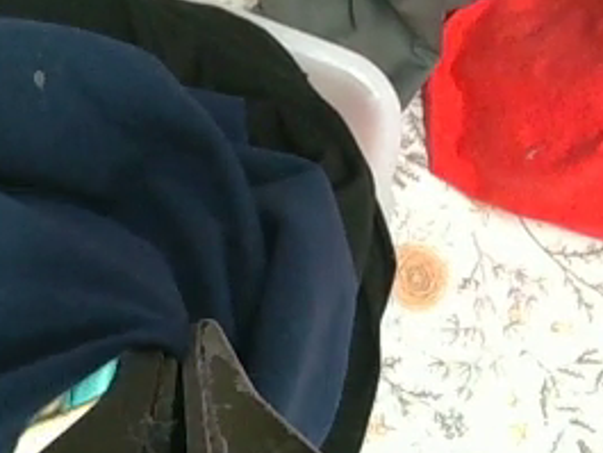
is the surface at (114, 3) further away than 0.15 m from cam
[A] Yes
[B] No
A
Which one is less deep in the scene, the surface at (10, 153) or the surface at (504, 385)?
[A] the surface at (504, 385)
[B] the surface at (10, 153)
B
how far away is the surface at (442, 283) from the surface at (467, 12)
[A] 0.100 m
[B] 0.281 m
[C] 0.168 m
C
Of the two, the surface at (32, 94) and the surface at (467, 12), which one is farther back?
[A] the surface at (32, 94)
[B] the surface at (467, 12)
B
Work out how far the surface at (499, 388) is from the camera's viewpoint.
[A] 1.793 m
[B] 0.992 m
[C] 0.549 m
C
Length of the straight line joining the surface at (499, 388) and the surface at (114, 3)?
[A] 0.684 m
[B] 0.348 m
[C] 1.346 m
B
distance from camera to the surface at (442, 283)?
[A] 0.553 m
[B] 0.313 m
A
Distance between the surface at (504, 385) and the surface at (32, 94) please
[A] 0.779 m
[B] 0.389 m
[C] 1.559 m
B
